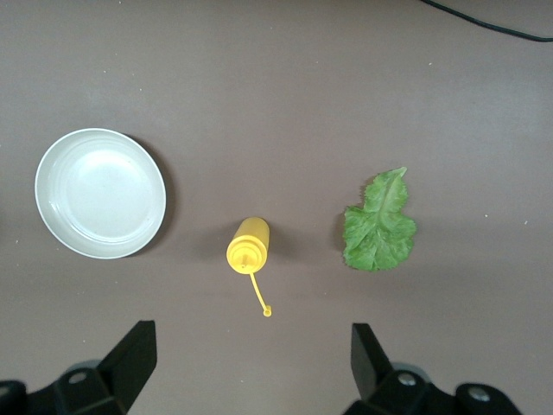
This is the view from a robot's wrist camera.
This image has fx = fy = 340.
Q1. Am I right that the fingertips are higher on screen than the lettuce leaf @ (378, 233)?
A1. No

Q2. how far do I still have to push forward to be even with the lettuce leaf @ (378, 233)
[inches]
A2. About 14.0 in

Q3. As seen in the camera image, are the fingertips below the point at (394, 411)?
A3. No

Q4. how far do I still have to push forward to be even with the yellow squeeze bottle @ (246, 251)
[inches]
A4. About 8.6 in

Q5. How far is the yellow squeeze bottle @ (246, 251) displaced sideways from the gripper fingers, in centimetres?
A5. Left by 2.4 cm

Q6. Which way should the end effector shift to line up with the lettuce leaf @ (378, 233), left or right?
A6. Right

